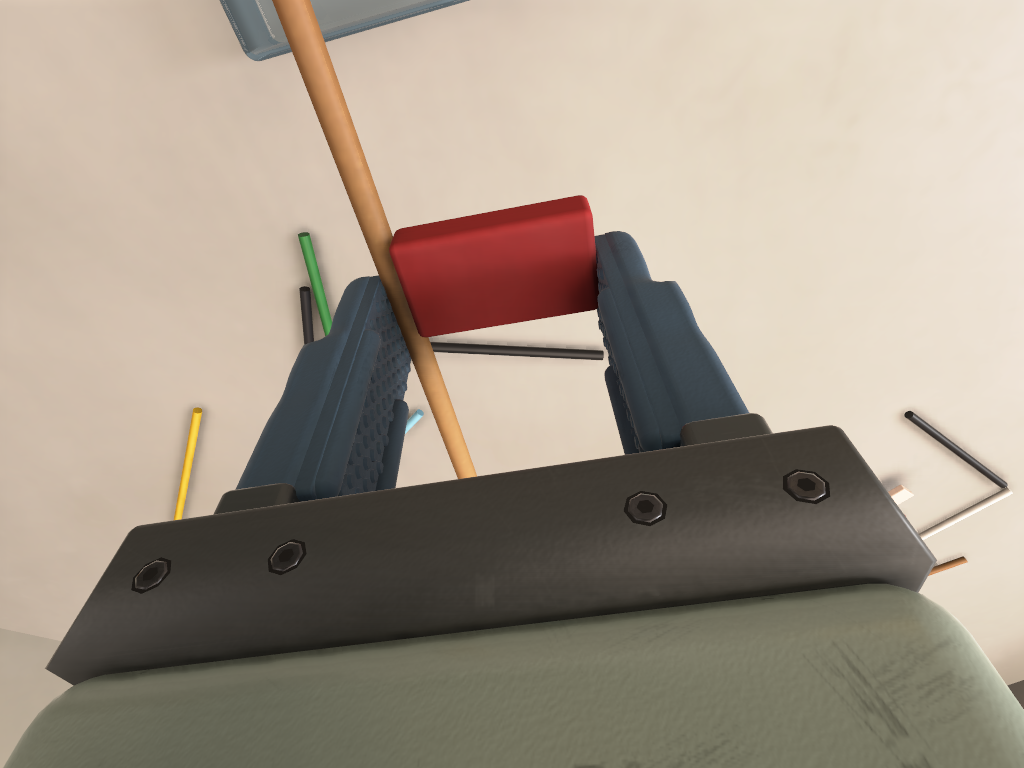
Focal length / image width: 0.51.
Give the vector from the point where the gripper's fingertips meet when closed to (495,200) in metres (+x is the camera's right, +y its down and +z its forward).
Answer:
(-0.006, -0.091, 0.184)

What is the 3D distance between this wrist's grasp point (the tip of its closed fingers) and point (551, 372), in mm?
275

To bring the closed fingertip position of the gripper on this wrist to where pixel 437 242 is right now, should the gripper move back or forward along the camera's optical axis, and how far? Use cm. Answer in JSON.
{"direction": "back", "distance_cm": 2.3}

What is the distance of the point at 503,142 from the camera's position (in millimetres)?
314

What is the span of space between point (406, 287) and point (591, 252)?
47 millimetres

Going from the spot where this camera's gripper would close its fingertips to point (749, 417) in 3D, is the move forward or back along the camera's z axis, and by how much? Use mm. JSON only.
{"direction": "back", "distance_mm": 72}

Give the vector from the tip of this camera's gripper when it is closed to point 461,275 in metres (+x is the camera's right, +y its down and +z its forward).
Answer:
(-0.008, -0.003, -0.017)

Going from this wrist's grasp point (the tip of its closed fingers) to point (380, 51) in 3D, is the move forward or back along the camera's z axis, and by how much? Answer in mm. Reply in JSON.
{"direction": "forward", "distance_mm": 131}

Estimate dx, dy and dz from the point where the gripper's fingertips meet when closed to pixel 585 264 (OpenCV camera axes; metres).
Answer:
(0.023, -0.006, -0.019)

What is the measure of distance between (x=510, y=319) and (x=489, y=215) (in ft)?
0.089

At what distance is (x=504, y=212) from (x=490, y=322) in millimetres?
28

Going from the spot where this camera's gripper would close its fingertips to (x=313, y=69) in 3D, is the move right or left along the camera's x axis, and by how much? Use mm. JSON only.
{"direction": "left", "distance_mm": 36}

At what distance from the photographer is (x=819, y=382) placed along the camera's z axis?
0.438 meters

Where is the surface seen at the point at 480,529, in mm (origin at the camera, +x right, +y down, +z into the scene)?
(-4, 17, 63)

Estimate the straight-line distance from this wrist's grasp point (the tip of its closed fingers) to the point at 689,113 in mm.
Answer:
229

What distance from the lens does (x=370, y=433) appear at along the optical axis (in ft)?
0.385

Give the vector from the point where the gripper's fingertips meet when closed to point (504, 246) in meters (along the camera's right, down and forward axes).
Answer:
(0.003, -0.009, -0.022)

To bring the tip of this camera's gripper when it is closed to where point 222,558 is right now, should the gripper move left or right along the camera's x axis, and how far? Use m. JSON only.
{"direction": "left", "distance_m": 0.031}

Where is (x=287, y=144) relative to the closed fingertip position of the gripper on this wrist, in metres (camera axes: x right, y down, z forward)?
(-0.125, -0.115, 0.159)

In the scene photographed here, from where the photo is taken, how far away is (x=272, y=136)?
30.8 centimetres
